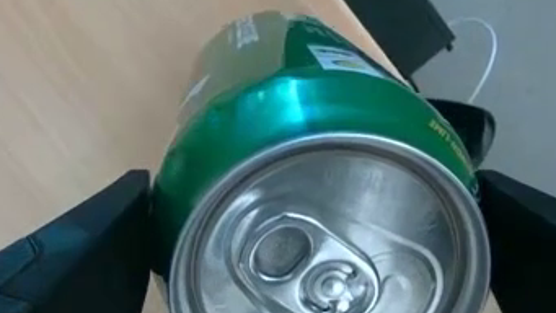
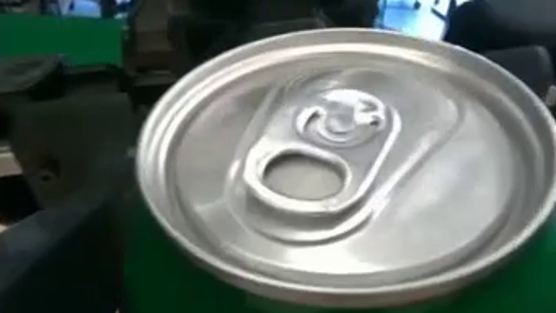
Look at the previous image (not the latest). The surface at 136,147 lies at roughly 215 mm from the camera.
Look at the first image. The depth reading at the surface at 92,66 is 208 mm.
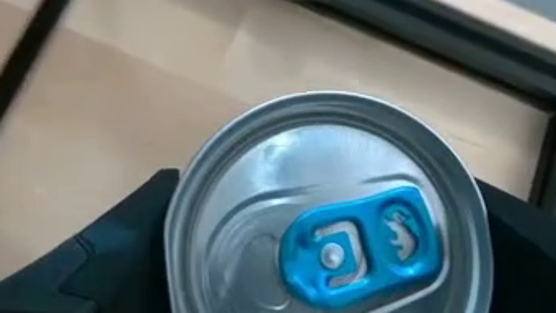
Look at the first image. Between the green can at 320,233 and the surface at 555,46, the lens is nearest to the green can at 320,233.
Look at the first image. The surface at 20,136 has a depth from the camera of 209 mm.
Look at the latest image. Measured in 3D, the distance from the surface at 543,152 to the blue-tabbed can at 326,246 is 193 mm.
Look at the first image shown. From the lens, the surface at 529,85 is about 1269 mm away.
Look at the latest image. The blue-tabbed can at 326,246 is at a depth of 83 mm.
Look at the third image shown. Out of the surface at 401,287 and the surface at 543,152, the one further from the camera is the surface at 543,152.
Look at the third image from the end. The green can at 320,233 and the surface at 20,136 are 162 mm apart.
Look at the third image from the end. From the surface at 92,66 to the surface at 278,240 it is 148 mm.
